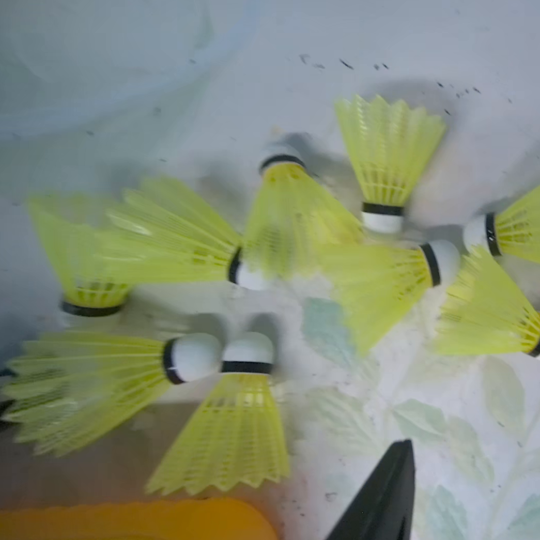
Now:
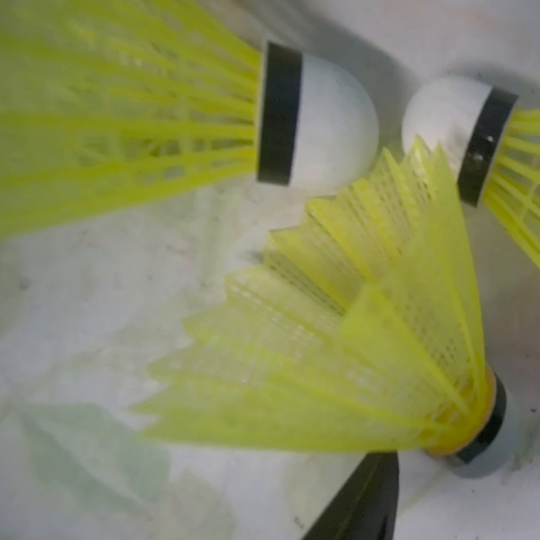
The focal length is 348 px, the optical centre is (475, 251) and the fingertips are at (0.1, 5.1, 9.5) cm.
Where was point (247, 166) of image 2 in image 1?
[425, 287]
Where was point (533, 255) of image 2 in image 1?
[536, 260]
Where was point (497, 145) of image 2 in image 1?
[495, 232]
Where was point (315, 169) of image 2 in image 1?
[447, 274]
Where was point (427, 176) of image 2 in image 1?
[479, 255]
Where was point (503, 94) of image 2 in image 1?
[489, 214]
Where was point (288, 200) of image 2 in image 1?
[440, 292]
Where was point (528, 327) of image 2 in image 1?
out of view
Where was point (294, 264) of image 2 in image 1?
[450, 313]
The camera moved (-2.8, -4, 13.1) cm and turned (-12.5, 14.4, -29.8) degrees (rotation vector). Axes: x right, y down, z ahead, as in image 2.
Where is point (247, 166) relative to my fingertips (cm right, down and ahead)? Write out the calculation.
Match in image 1: (425, 287)
Lens distortion: small
Without the rotation = (425, 287) rotated by (12.5, -14.4, 29.8) degrees = (341, 158)
Shift in x = 341 - 247 = 94 px
Pixels from centre = 341 - 475 = -134 px
Depth = (focal length * move right - pixels from centre * move ahead) / shift = (348 * (-2.8) - (-134) * 13.1) / 94 = (-974.4 - (-1755.4)) / 94 = 781 / 94 = 8.3 cm
Right of the camera = (x - centre x) * depth / focal length = (247 - 475) * 8.3 / 348 = -5.4 cm
Down from the camera = (y - centre y) * depth / focal length = (166 - 251) * 8.3 / 348 = -2.0 cm
Offset = (right, down, depth) - fingertips = (-5.4, -2.0, 8.3) - (0.1, 5.1, 9.5) = (-5.5, -7.1, -1.2) cm
Would closing now pinch that exact spot? no
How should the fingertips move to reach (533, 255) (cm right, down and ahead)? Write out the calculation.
Match in image 1: (536, 260)
Lens distortion: small
Without the rotation = (536, 260) rotated by (12.5, -14.4, 29.8) degrees = (459, 194)
Shift in x = 459 - 533 = -74 px
Pixels from centre = 459 - 475 = -16 px
Depth = (focal length * move right - pixels from centre * move ahead) / shift = (348 * (-2.8) - (-16) * 13.1) / (-74) = (-974.4 - (-209.6)) / (-74) = -764.8 / (-74) = 10.3 cm
Right of the camera = (x - centre x) * depth / focal length = (533 - 475) * 10.3 / 348 = 1.7 cm
Down from the camera = (y - centre y) * depth / focal length = (255 - 251) * 10.3 / 348 = 0.1 cm
Offset = (right, down, depth) - fingertips = (1.7, 0.1, 10.3) - (0.1, 5.1, 9.5) = (1.6, -5.0, 0.8) cm
Would closing now pinch that exact spot? no
